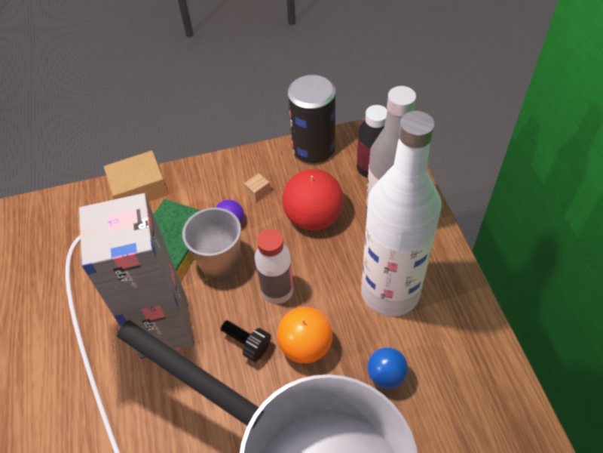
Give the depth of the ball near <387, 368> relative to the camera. 677 mm
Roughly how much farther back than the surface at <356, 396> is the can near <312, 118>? 189 mm
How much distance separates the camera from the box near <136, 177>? 866 mm
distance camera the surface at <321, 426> 683 mm
